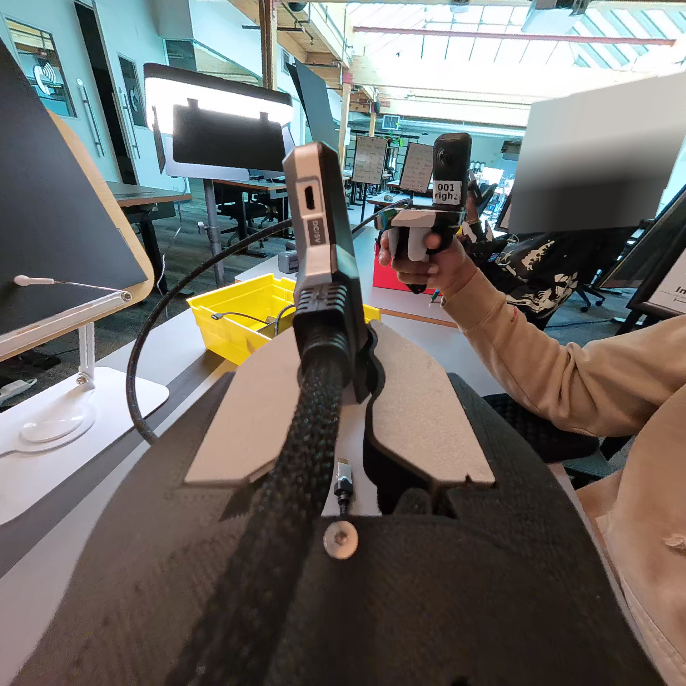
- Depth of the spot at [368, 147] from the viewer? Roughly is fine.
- 2.3 metres
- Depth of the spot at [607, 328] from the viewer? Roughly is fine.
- 2.6 metres
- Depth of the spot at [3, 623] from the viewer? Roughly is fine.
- 0.2 metres
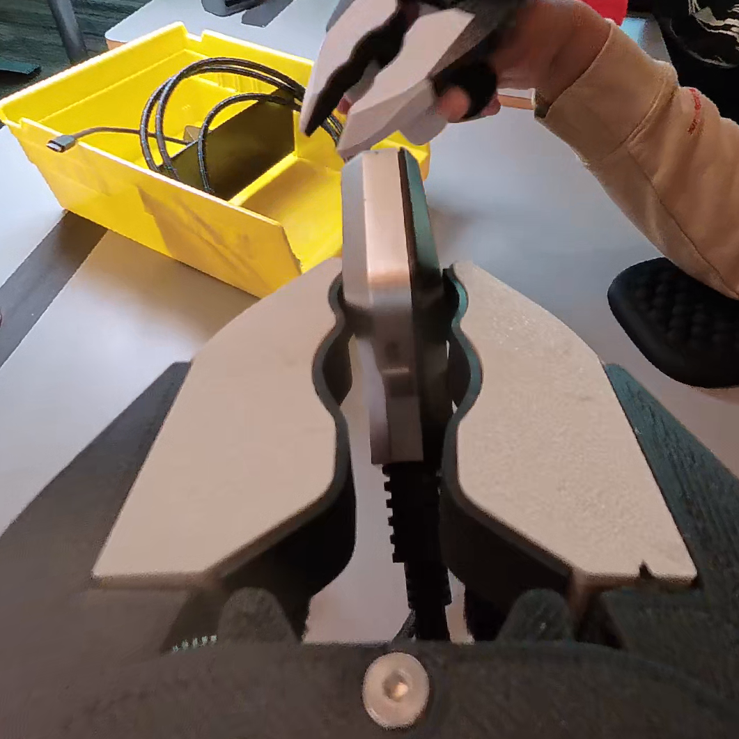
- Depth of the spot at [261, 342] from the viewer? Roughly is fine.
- 0.1 metres
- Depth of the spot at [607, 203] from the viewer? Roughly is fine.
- 0.5 metres
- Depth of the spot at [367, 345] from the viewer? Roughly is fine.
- 0.1 metres
